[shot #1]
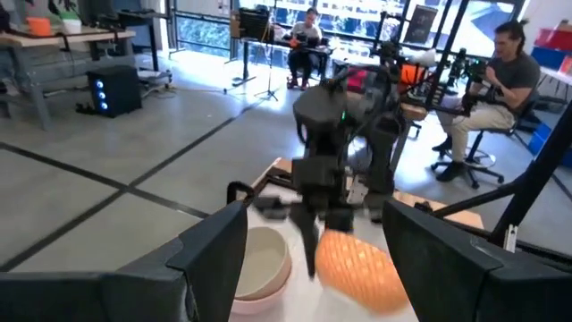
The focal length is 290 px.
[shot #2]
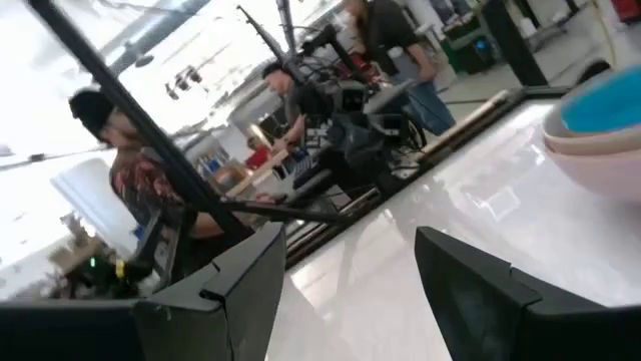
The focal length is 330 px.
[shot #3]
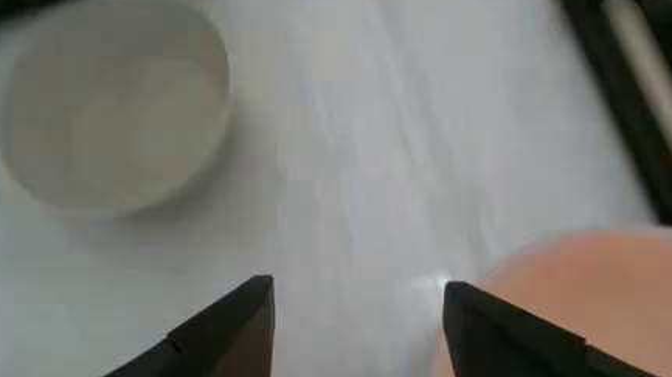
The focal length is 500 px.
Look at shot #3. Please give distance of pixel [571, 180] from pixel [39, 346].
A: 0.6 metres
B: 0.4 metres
B
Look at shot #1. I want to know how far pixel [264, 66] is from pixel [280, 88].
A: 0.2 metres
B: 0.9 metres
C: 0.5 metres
C
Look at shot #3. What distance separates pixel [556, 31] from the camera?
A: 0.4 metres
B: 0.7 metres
A
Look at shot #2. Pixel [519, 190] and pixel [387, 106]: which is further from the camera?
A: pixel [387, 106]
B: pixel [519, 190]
A
